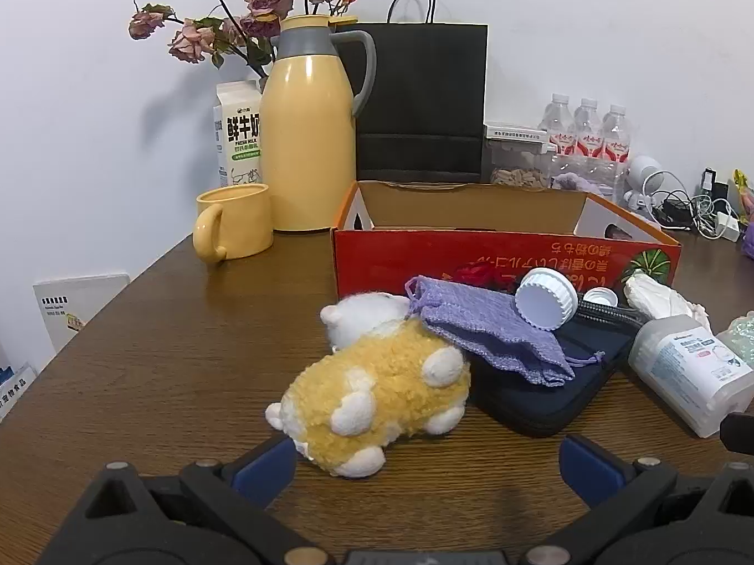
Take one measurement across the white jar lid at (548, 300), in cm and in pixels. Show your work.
Actual size ~ 4.0 cm
Endpoints: (519, 285), (574, 313)
Apparent size = sqrt((574 - 519)**2 + (313 - 285)**2) = 62 px
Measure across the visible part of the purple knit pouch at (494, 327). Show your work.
Actual size ~ 10.7 cm
Endpoints: (412, 279), (576, 375)
Apparent size = sqrt((576 - 412)**2 + (375 - 279)**2) = 190 px
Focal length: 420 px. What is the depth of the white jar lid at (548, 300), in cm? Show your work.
Depth = focal length * actual size / apparent size = 420 * 4.0 / 62 = 27.1 cm
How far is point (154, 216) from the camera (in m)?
0.77
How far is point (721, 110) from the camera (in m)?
0.68
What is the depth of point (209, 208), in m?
0.41
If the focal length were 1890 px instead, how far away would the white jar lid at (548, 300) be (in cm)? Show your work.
Depth = focal length * actual size / apparent size = 1890 * 4.0 / 62 = 121.9 cm
